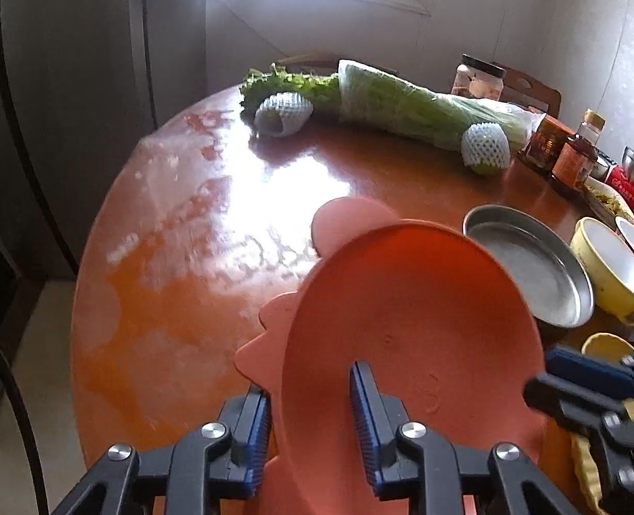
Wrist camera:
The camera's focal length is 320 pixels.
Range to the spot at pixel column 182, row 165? approx. 29.4 centimetres
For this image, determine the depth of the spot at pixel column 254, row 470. approx. 6.9 centimetres
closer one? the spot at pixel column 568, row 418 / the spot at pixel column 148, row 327 the spot at pixel column 568, row 418
